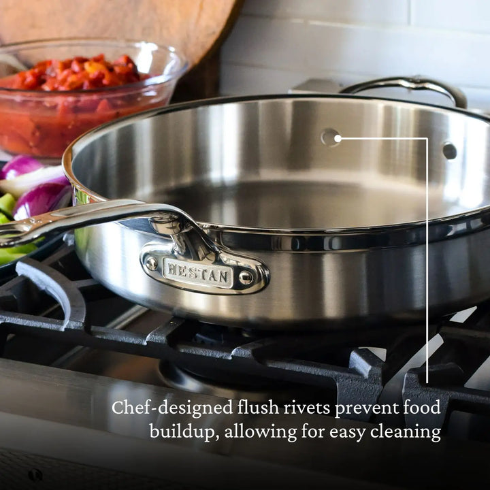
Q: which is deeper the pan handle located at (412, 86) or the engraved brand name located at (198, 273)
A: The pan handle.
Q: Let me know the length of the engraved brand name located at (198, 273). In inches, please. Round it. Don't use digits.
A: Two inches.
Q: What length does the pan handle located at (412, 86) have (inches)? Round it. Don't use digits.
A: Four inches.
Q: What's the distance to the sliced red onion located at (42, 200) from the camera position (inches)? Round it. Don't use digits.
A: Forty-five inches.
